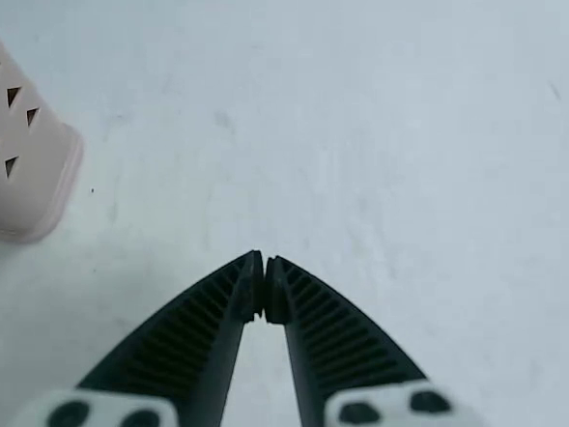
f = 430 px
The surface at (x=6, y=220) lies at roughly 8 inches from the camera.
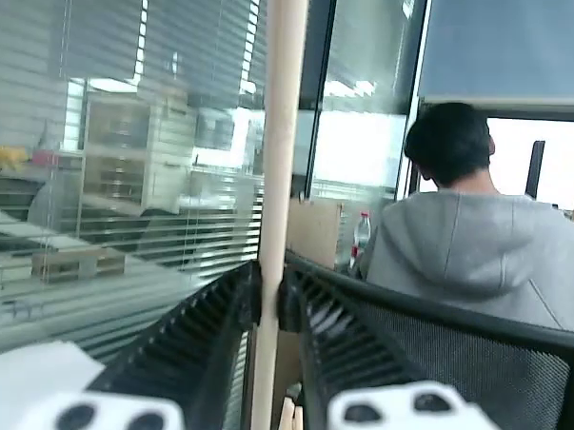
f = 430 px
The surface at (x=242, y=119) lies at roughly 43 inches from the camera.
